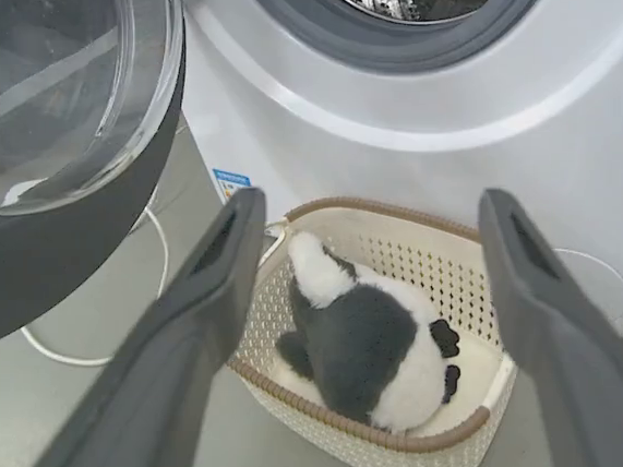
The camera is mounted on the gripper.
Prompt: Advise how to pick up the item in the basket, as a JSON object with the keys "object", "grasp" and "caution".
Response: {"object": "black-and-white soft toy", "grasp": "close the fingers around the middle of its plush body and lift straight up", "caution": "avoid catching the basket's rim with the fingers"}

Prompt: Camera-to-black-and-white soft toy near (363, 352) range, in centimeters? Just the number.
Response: 52.0

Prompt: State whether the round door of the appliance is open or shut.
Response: The round door is open.

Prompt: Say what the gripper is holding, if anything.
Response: The gripper isn't holding anything.

